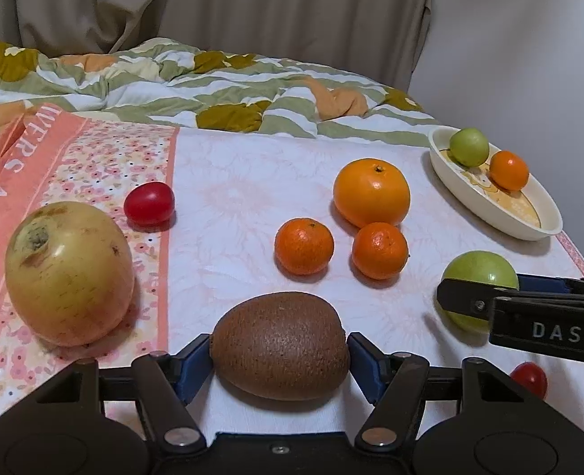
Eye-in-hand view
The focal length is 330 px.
What's the camera depth reading for the spot at pixel <476, 216>? Report lengths in m. Answer: Along the camera's viewing axis, the spot at pixel <476, 216> is 0.32 m out.
How far away does the spot at pixel <442, 312> sit from the point where this was shot? Report lengths in m. Answer: The estimated depth of the spot at pixel <442, 312> from the camera is 0.21 m.
What's the depth to the spot at pixel <122, 12>? Report lengths in m. Answer: The estimated depth of the spot at pixel <122, 12> from the camera is 0.88 m.
What's the camera's distance to the spot at pixel <108, 48>? Report lengths in m. Answer: In this image, the depth of the spot at pixel <108, 48> is roughly 1.01 m.
Give me the range from the camera to the spot at pixel <86, 251>. Report lengths in m. Answer: Relative to the camera, the spot at pixel <86, 251> sits at a depth of 0.12 m.
